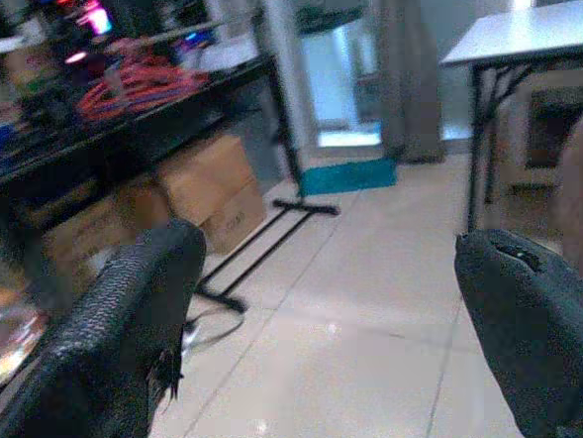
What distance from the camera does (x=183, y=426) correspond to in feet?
3.421

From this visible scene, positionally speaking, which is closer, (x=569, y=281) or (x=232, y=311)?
(x=569, y=281)

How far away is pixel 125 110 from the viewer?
3.651ft

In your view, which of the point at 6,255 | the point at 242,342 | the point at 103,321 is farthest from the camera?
the point at 242,342

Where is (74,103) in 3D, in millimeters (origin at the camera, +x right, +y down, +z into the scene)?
(-681, -363, 1273)

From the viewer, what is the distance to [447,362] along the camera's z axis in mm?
1028

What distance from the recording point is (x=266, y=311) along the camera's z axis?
4.345ft

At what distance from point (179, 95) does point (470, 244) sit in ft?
3.839

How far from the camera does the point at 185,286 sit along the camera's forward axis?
8.4 cm

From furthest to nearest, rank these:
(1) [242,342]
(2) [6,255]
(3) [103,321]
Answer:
(1) [242,342]
(2) [6,255]
(3) [103,321]

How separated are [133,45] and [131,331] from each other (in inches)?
46.81

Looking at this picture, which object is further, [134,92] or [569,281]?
[134,92]

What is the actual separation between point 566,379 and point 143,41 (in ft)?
4.113

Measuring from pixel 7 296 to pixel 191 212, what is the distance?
58.8 centimetres

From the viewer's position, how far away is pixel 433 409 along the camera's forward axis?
0.939 meters

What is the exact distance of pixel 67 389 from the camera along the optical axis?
0.068 meters

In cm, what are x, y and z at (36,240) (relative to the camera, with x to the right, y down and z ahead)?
(-64.8, 5.4, 103.6)

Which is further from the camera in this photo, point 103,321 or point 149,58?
point 149,58

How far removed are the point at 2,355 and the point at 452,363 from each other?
1111 mm

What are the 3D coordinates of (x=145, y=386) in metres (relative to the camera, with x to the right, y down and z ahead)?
(-0.025, 0.029, 0.072)

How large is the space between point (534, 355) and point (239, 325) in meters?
1.282

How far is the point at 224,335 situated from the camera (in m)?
1.276

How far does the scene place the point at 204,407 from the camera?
1073mm
